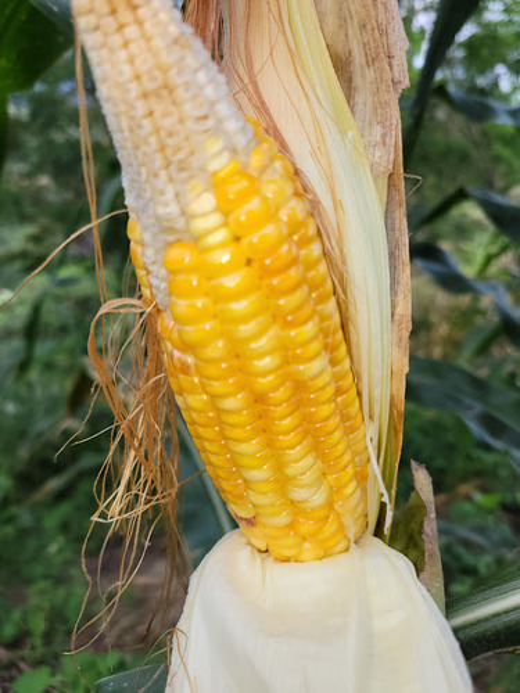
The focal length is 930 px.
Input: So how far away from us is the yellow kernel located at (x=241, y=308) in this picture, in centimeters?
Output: 21.3cm
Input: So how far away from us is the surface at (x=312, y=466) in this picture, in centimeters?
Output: 23.1cm
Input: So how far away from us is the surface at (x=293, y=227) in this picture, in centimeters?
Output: 21.8cm
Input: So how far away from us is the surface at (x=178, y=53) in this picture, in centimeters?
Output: 19.9cm
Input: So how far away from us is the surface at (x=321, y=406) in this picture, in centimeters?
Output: 22.7cm
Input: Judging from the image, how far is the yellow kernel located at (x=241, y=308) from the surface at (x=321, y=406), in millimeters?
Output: 33mm
